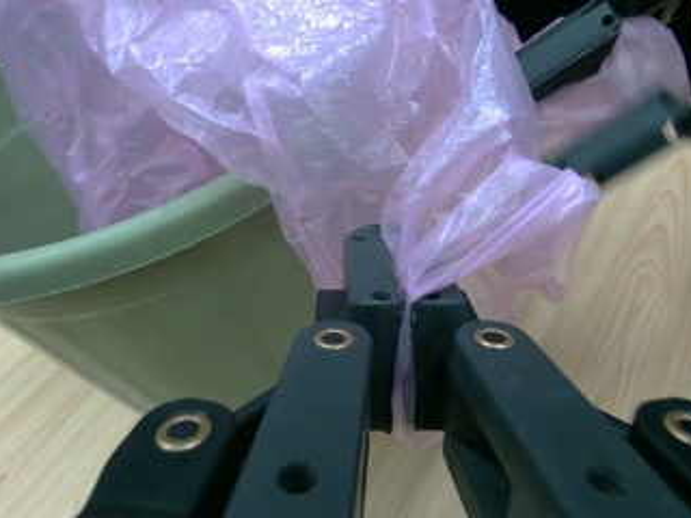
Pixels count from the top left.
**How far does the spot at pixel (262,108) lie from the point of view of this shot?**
Approximately 99mm.

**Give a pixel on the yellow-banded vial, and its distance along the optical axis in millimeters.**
Not visible.

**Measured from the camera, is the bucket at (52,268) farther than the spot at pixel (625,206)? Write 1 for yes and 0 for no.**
0

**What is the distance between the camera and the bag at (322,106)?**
Approximately 100mm.

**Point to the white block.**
Not in the image.

